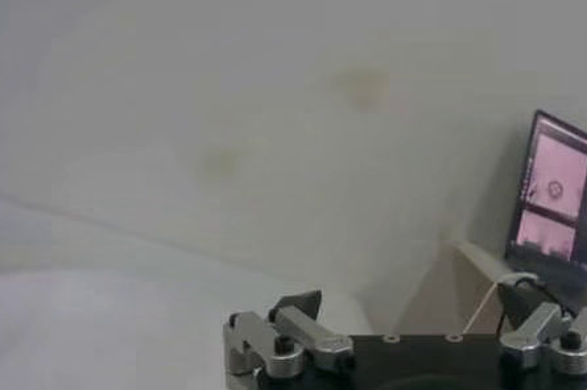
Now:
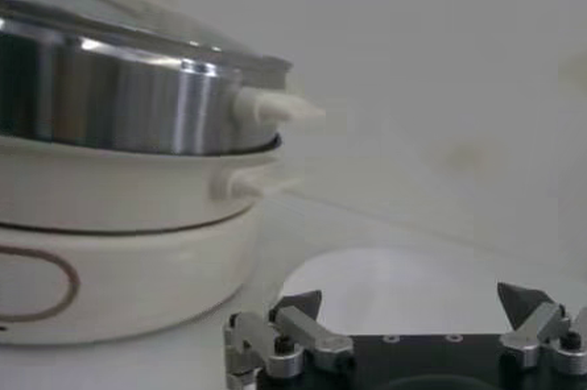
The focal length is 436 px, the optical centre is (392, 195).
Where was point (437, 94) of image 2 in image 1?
[187, 94]
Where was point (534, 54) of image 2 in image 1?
[297, 66]
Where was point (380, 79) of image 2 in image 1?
[115, 68]
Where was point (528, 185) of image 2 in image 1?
[288, 202]
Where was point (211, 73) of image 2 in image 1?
out of view
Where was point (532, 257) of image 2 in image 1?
[292, 278]
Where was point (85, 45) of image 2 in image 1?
out of view
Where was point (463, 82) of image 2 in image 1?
[218, 84]
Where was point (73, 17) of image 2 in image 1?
out of view
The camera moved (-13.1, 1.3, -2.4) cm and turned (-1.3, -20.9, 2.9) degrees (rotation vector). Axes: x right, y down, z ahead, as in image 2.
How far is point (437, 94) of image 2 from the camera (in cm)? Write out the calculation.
Match in image 1: (187, 94)
Lens distortion: small
Without the rotation = (187, 94) rotated by (1.3, 20.9, -2.9) degrees = (354, 99)
Shift in x = 354 − 437 = -83 px
Pixels from centre = 354 − 392 = -38 px
Depth = (focal length × move right − pixels from centre × move ahead) ÷ shift = (436 × (-13.1) − (-38) × (-2.4)) ÷ (-83) = (-5711.6 − 91.2) ÷ (-83) = -5802.8 ÷ (-83) = 69.9 cm
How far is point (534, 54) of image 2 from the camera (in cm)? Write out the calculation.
Match in image 1: (297, 66)
Lens distortion: small
Without the rotation = (297, 66) rotated by (1.3, 20.9, -2.9) degrees = (451, 58)
Shift in x = 451 − 534 = -83 px
Pixels from centre = 451 − 392 = 59 px
Depth = (focal length × move right − pixels from centre × move ahead) ÷ shift = (436 × (-13.1) − 59 × (-2.4)) ÷ (-83) = (-5711.6 − (-141.6)) ÷ (-83) = -5570 ÷ (-83) = 67.1 cm
